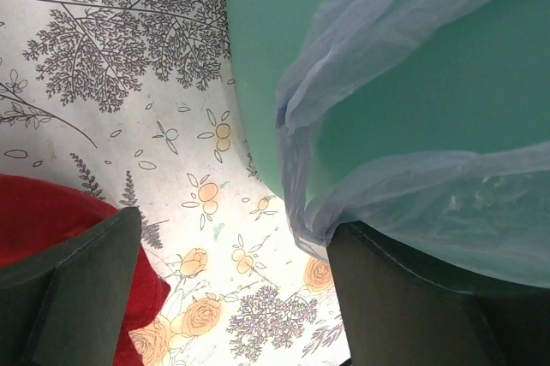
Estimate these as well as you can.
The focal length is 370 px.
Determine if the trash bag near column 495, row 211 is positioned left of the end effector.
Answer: No.
